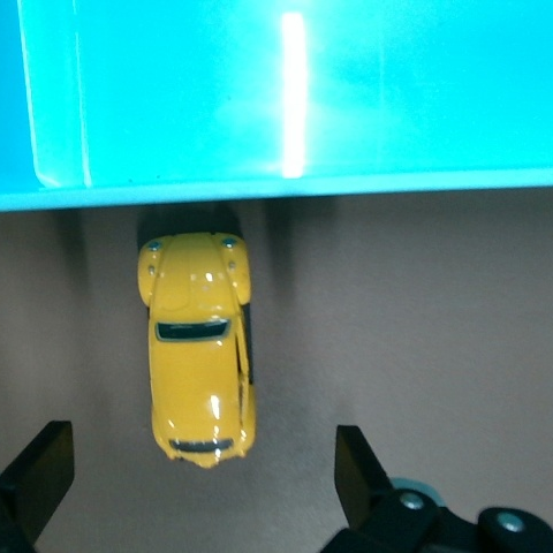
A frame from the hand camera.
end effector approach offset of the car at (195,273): 1.1 inches
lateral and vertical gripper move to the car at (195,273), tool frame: left 0.2 inches, up 2.5 inches
